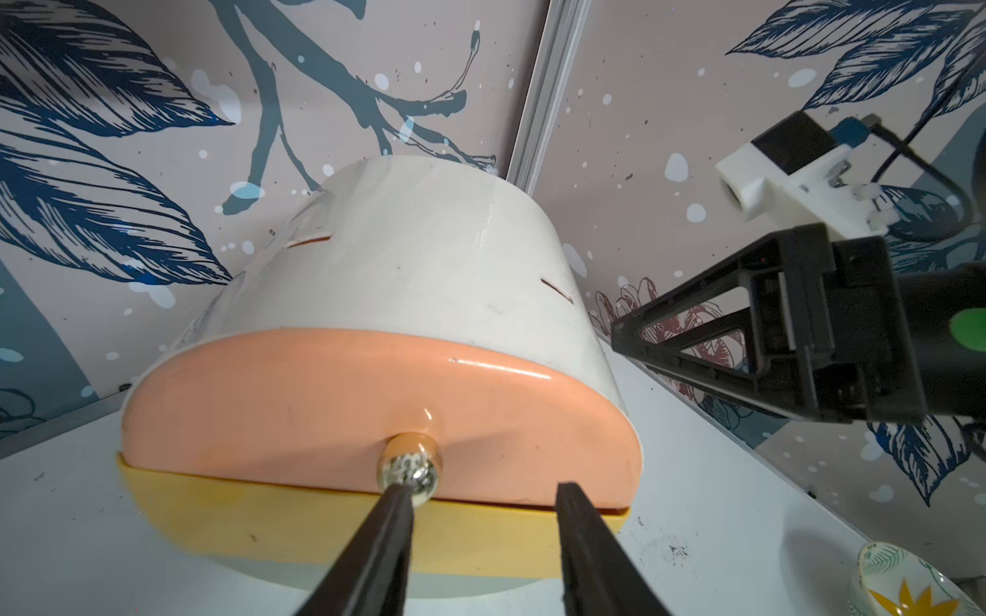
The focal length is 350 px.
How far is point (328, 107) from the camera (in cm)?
37.1
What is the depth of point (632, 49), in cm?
45.1
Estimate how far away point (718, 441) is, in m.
0.441
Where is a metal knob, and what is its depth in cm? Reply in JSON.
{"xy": [409, 465], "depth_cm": 9.3}
